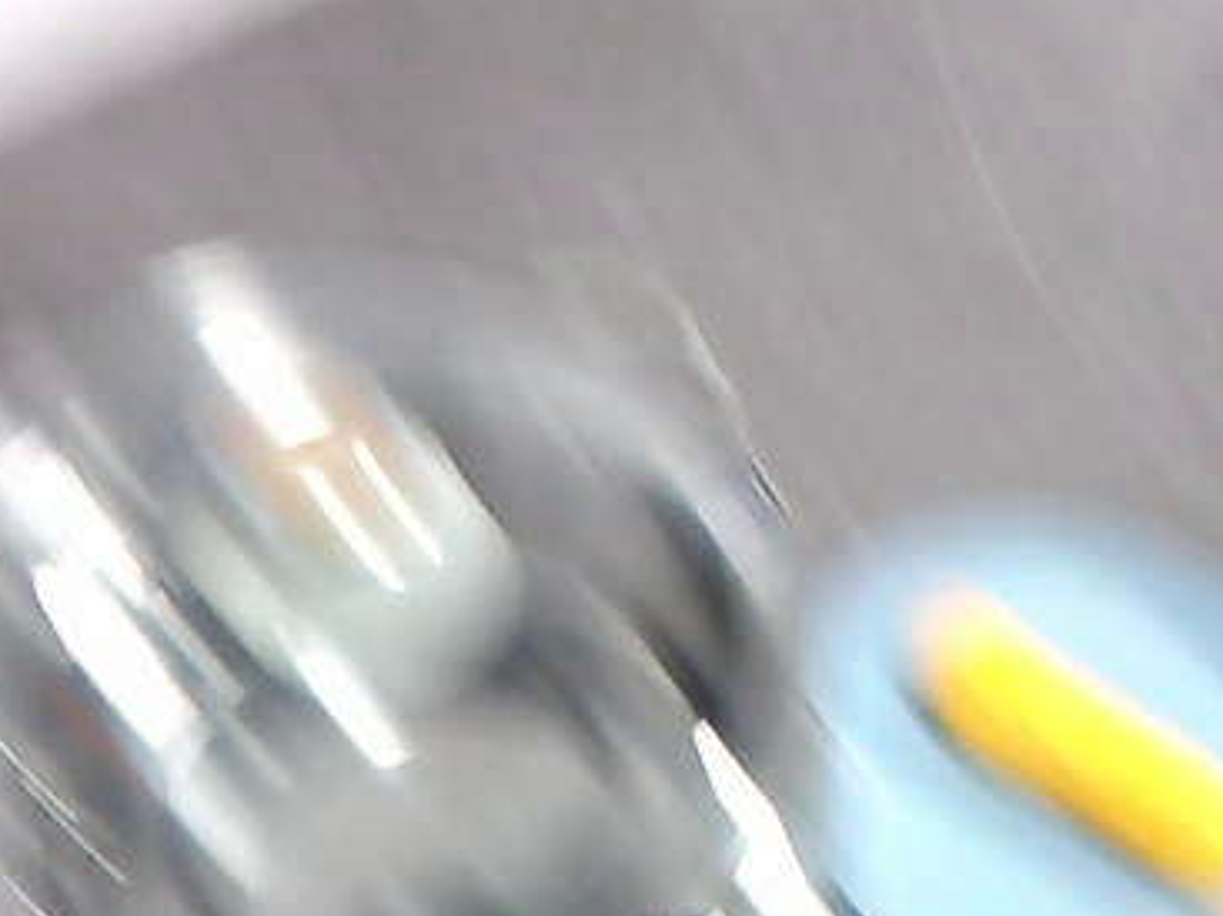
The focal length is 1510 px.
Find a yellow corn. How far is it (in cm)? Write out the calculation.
Location: (1040, 720)
Opposite edges: (1080, 821), (1152, 720)
Size in pixels = √((1152 - 1080)² + (821 - 720)²) = 124 px
True size ≈ 4.2 cm
Depth = focal length · true size / size in pixels = 1510 · 4.2 / 124 = 51.1 cm
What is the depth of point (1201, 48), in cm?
80.2
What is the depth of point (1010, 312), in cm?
68.2
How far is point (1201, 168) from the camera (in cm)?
74.2
